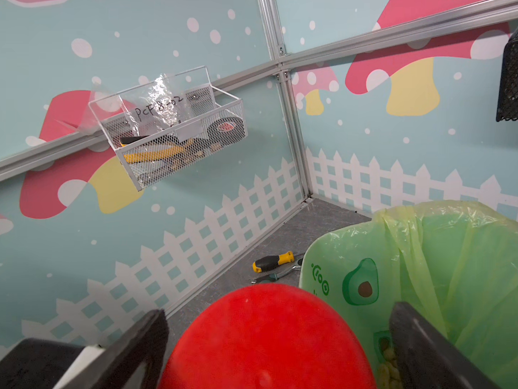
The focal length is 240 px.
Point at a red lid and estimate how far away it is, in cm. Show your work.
Location: (268, 352)
Endpoints: (175, 348), (361, 348)
Size in the image = 361 - 175 = 186 px
True size ≈ 6.1 cm
Depth = focal length · true size / size in the image = 240 · 6.1 / 186 = 7.9 cm
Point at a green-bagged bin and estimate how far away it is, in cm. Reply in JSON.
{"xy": [443, 256], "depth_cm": 27.7}
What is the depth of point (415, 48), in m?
0.458
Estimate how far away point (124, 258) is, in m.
0.576
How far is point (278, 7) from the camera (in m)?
0.651
